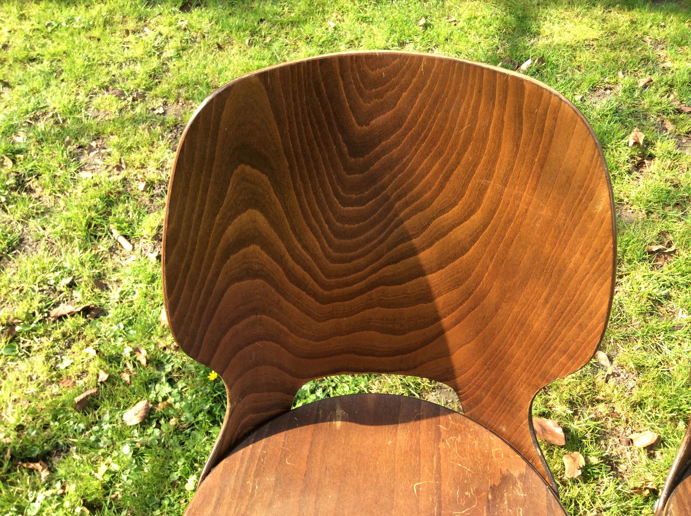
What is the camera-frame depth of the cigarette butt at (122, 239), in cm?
145.5
